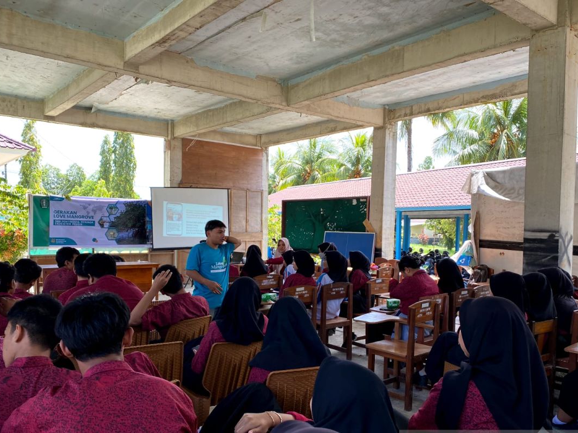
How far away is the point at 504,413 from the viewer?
186 cm

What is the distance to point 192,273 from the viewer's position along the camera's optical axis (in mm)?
4658

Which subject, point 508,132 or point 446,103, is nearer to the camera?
point 446,103

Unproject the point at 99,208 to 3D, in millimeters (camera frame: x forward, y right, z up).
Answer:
(10018, -4100, 171)

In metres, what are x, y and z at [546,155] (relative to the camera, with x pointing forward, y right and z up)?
(5.05, 2.89, 0.69)

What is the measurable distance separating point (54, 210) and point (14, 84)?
249 centimetres

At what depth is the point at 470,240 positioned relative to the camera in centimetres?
876

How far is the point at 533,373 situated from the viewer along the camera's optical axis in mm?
2053

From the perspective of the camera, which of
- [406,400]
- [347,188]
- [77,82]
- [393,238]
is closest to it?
[406,400]

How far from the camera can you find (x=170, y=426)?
1.37 metres

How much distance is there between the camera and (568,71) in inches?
196

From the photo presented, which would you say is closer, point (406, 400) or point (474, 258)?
point (406, 400)

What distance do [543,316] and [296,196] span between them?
19.1 meters

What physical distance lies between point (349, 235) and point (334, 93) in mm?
3893

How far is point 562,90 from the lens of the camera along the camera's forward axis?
497 cm

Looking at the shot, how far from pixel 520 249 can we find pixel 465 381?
6820 millimetres

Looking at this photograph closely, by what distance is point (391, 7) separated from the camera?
216 inches

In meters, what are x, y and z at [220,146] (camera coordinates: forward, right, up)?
(12.60, -1.87, 1.91)

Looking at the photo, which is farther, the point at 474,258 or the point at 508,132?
the point at 508,132

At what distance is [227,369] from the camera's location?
2.88m

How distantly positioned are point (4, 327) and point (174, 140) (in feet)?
30.3

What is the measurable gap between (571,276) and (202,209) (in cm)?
823

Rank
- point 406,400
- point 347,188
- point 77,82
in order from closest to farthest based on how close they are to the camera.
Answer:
point 406,400 → point 77,82 → point 347,188
